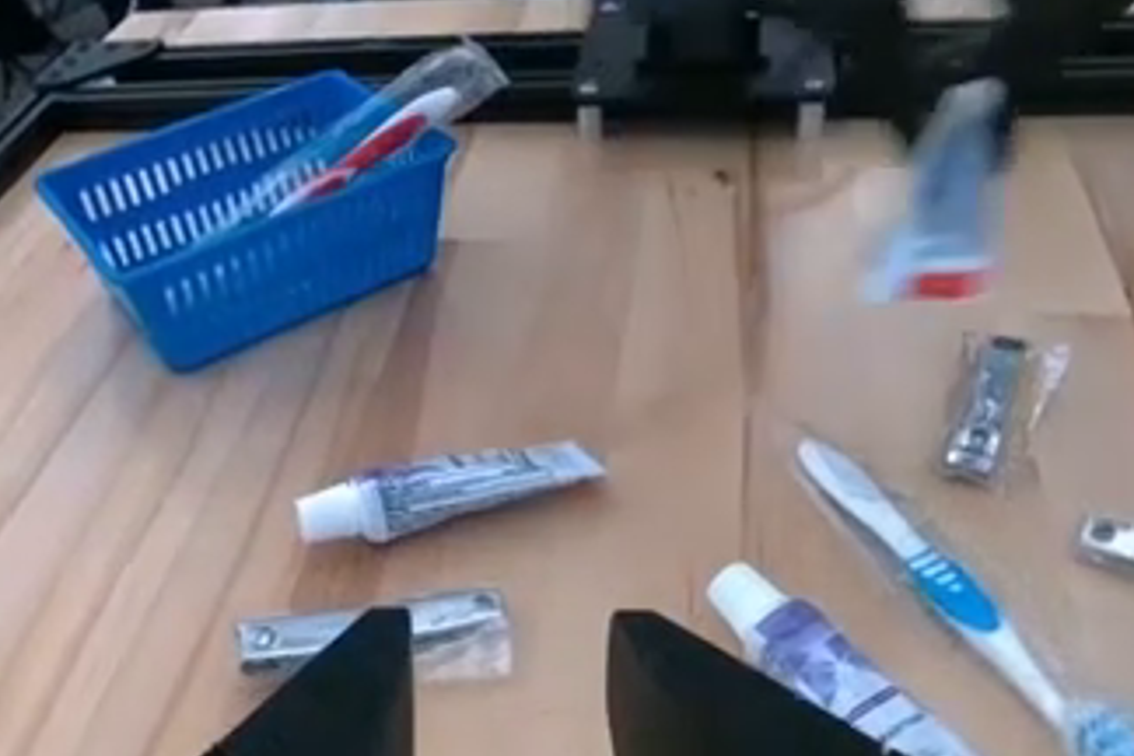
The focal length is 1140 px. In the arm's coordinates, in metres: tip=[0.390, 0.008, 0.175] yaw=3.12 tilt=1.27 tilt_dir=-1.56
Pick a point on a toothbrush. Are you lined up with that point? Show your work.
Toothbrush: at (992, 621)
Going straight down, the gripper lands: below the image
Offset right in the image: about 0.138 m
Offset up in the image: about 0.153 m
Image right, in the arm's axes = (cos(yaw), sin(yaw)) = (cos(3.12), sin(3.12)) = (-1.000, 0.022)
Image up, in the arm's axes = (-sin(yaw), cos(yaw)) = (-0.022, -1.000)
Move = offset right * image right + offset up * image up = 0.138 * (-1.000, 0.022) + 0.153 * (-0.022, -1.000) = (-0.141, -0.150) m
Goal = tip + move = (0.390, 0.008) + (-0.141, -0.150) = (0.249, -0.142) m
Distance to move = sqrt((-0.141)^2 + (-0.150)^2) = 0.206 m
Lined up (within 0.02 m)? 0.206 >= 0.02, so no
